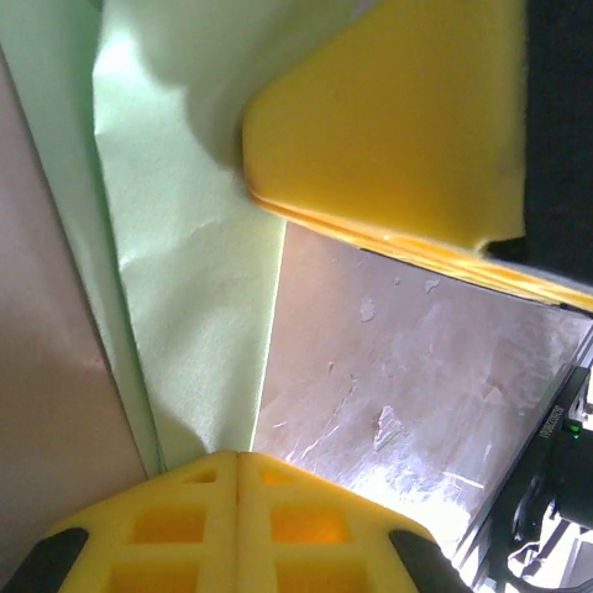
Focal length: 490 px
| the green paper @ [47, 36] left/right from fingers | left 24 mm |
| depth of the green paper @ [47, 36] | 59 mm |
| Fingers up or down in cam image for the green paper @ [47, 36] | up |
